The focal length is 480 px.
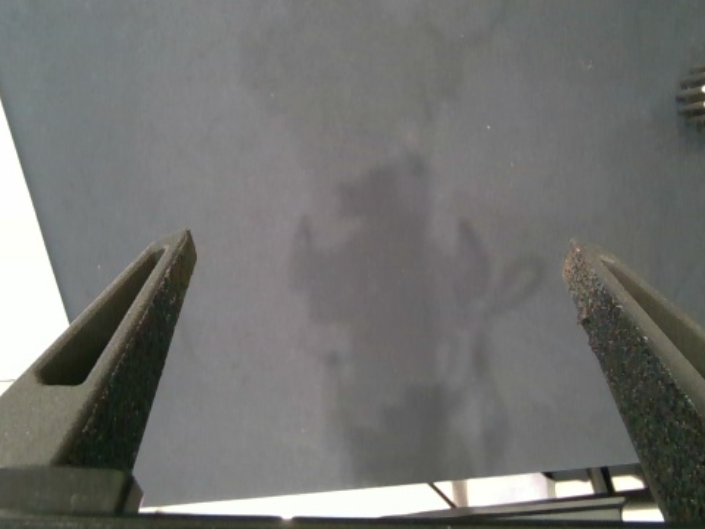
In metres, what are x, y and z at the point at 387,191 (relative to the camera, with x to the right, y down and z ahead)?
(0.022, -0.048, 0.317)

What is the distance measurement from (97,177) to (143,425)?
28.7 centimetres

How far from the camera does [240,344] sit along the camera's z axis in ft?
1.14

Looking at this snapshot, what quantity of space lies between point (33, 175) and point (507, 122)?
0.33 meters

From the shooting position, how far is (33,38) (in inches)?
12.18

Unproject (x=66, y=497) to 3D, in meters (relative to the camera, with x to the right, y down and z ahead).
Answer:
(-0.036, 0.030, 0.059)

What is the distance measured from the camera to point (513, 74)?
11.65 inches

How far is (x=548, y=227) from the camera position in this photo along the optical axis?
1.031ft

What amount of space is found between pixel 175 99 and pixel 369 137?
131 millimetres

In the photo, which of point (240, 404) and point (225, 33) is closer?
point (225, 33)

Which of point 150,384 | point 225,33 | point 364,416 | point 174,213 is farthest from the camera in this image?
point 364,416

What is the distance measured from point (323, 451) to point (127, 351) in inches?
12.06

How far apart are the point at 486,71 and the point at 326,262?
0.522ft

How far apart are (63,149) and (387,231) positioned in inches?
9.12

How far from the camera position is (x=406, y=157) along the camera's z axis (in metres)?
0.31

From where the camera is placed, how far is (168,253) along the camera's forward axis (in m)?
0.11

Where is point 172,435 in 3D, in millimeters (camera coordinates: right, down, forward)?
(-142, 135, 369)

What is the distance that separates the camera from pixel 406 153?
0.31 metres

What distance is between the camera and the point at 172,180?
0.32 metres

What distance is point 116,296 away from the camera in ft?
0.31

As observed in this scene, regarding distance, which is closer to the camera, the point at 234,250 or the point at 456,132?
the point at 456,132

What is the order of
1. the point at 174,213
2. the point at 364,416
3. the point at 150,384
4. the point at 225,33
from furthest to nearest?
the point at 364,416 > the point at 174,213 > the point at 225,33 > the point at 150,384

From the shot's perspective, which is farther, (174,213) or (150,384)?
(174,213)
